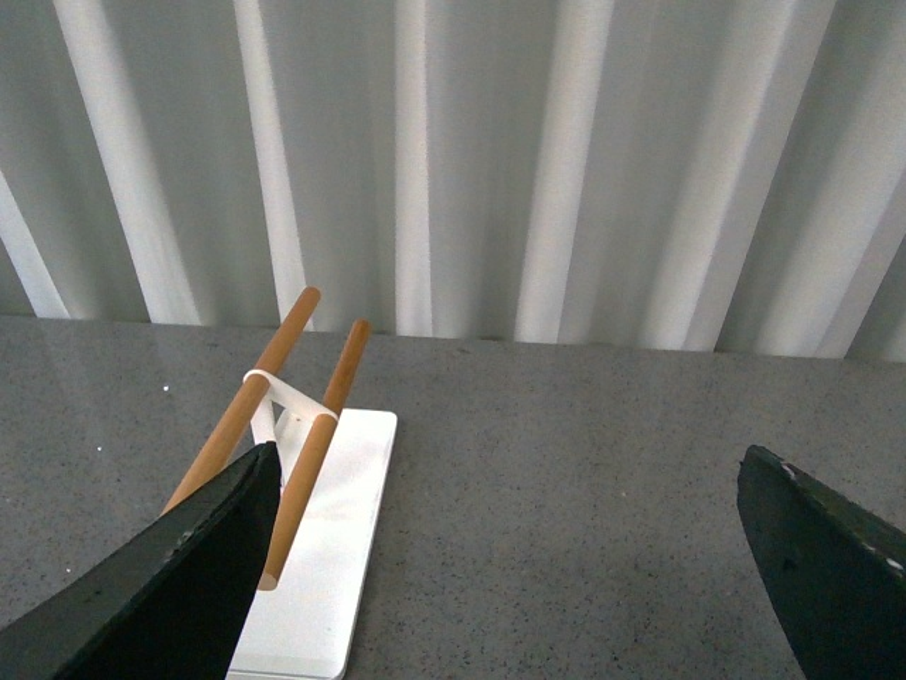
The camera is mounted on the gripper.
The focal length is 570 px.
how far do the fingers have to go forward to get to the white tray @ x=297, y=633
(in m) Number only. 0.142
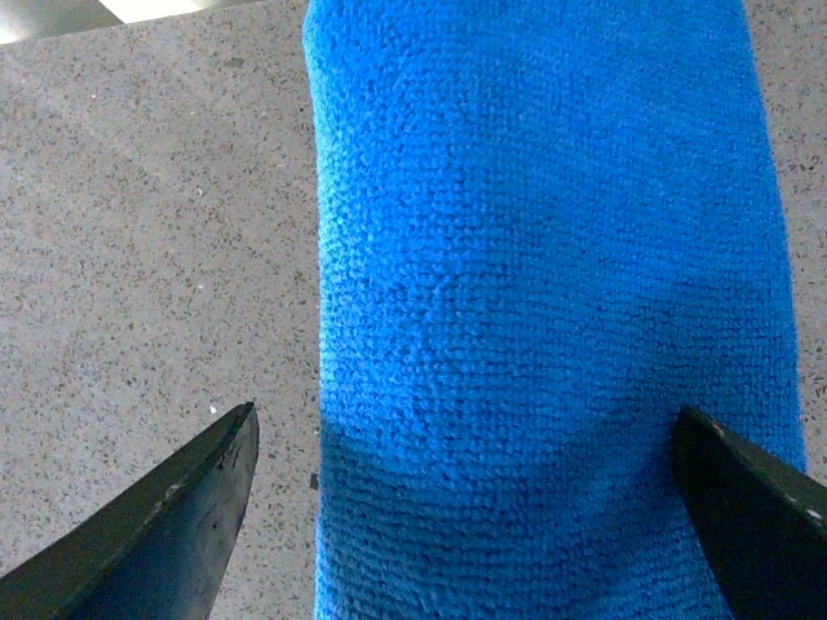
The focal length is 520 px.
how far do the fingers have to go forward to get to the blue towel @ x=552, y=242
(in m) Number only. 0.010
